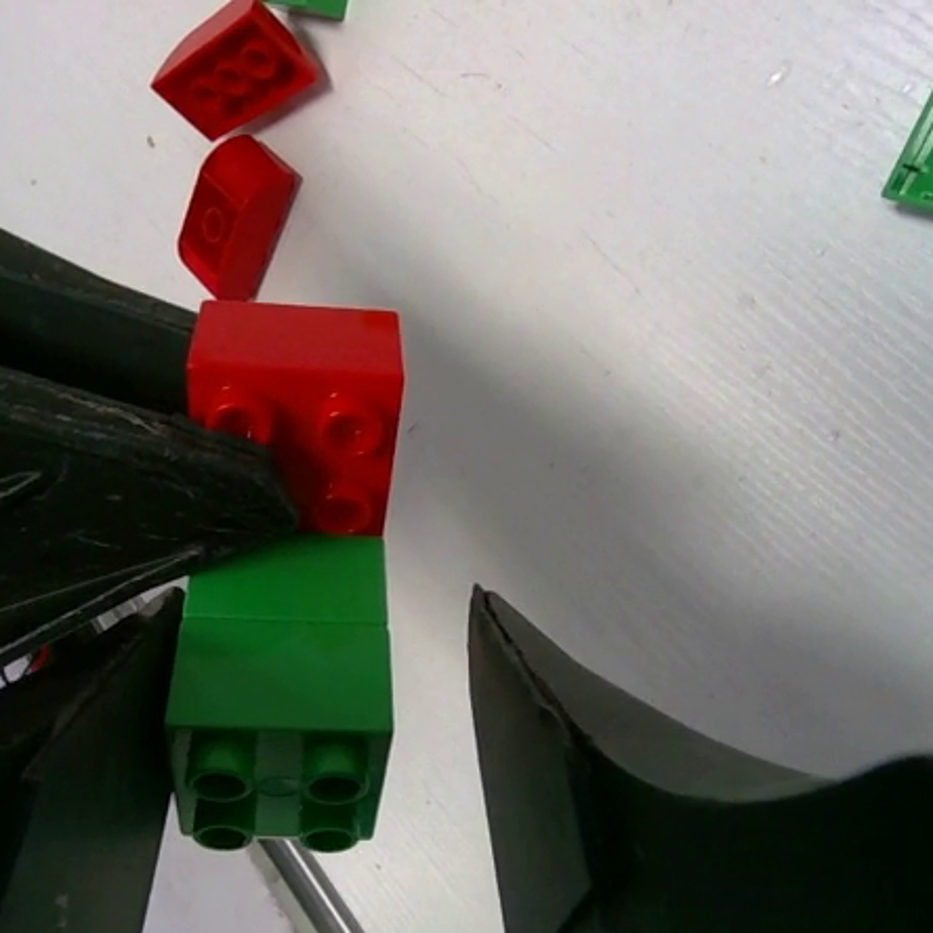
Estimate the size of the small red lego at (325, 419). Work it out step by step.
Physical span ≈ 3.1 cm
Opposite edges: (189, 412), (399, 424)
Span in the image = √((399 - 189)² + (424 - 412)²) = 210 px
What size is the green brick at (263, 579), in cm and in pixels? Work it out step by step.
Physical span ≈ 3.0 cm
Opposite edges: (192, 579), (385, 579)
Span in the image = 385 - 192 = 193 px
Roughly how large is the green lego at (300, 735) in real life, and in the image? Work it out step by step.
Physical span ≈ 3.0 cm
Opposite edges: (168, 733), (389, 737)
Span in the image = √((389 - 168)² + (737 - 733)²) = 221 px
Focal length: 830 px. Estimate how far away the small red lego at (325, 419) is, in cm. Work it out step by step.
Depth = focal length × physical span / span in the image = 830 × 3.1 / 210 = 12.3 cm
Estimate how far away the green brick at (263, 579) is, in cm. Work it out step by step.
Depth = focal length × physical span / span in the image = 830 × 3.0 / 193 = 12.9 cm
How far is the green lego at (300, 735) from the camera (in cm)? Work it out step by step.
Depth = focal length × physical span / span in the image = 830 × 3.0 / 221 = 11.3 cm
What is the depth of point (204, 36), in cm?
29.6
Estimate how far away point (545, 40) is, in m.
0.240
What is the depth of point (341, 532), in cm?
13.2
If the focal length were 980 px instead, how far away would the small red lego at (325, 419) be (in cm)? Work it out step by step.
Depth = focal length × physical span / span in the image = 980 × 3.1 / 210 = 14.5 cm
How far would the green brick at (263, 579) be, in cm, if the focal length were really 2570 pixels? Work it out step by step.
Depth = focal length × physical span / span in the image = 2570 × 3.0 / 193 = 39.9 cm
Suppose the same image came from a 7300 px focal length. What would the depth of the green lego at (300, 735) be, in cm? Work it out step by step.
Depth = focal length × physical span / span in the image = 7300 × 3.0 / 221 = 99.1 cm
